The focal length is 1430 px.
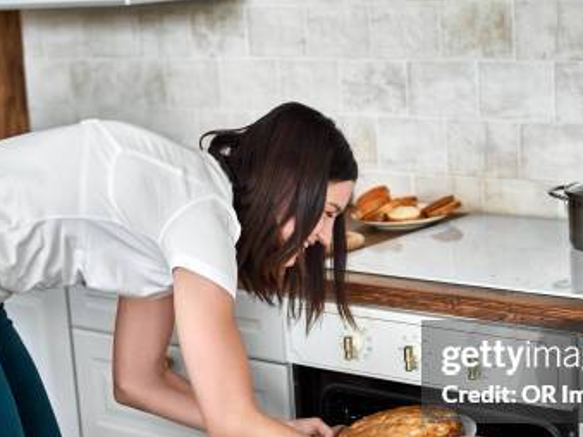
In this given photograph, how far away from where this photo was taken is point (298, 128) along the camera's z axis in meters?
2.10

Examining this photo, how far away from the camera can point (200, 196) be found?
2058 millimetres

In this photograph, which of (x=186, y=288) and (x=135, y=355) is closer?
(x=186, y=288)

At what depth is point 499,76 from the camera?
10.2 ft

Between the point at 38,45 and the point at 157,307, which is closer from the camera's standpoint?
the point at 157,307

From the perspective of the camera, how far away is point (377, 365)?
2645 millimetres

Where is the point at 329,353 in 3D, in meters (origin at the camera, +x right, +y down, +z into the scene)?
(0.07, 0.26, 2.73)

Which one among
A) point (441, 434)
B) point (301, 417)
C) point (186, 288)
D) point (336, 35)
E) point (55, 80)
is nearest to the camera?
point (186, 288)

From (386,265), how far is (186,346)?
0.83 m

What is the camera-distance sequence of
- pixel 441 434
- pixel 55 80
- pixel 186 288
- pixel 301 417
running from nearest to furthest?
pixel 186 288 → pixel 441 434 → pixel 301 417 → pixel 55 80

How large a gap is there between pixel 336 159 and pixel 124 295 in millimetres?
461

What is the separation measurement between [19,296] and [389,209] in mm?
912

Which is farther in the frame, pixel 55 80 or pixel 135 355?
pixel 55 80

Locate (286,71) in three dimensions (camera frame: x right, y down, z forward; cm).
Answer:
(-1, -36, 349)

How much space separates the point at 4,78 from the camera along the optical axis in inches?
157

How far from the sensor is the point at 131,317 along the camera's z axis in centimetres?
245

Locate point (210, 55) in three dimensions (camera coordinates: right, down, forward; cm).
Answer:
(-20, -41, 363)

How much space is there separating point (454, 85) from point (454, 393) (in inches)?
34.9

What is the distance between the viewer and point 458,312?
2.50 metres

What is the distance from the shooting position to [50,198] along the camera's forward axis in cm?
217

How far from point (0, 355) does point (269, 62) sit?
4.16 feet

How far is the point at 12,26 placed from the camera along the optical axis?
401 cm

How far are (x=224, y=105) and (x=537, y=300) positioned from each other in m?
1.40
